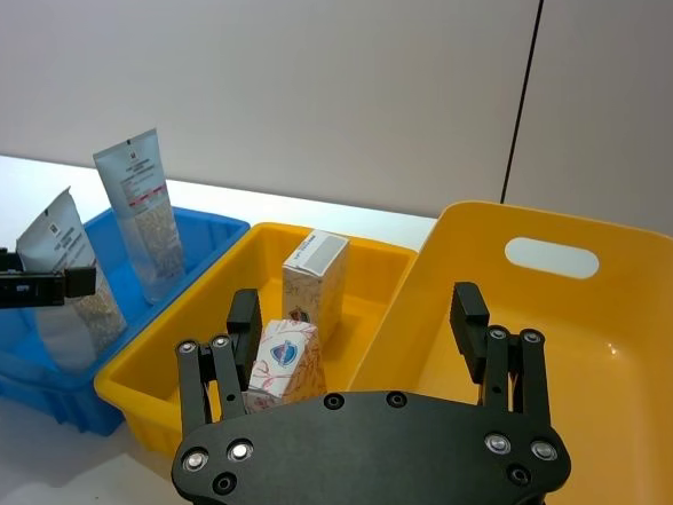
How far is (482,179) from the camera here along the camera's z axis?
575 millimetres

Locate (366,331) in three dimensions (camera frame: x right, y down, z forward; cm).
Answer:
(3.0, 7.9, 44.9)

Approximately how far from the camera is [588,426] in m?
0.356

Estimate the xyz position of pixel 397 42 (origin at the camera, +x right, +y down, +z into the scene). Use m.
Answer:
(0.070, -0.241, 0.510)

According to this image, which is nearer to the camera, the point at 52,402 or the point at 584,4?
the point at 52,402

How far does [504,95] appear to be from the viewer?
19.93 inches

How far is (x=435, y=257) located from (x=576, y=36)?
0.276m

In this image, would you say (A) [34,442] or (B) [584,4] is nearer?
(A) [34,442]

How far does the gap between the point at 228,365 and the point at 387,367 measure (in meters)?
0.193

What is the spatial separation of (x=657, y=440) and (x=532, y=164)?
0.326 meters

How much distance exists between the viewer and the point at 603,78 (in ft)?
1.518

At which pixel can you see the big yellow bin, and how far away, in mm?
(657,320), 381 mm

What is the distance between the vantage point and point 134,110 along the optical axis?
687mm

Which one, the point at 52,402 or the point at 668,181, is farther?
the point at 668,181

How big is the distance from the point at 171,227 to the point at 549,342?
377 millimetres

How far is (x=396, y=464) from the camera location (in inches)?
4.15

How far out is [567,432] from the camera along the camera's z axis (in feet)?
1.153

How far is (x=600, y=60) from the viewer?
45.4 cm
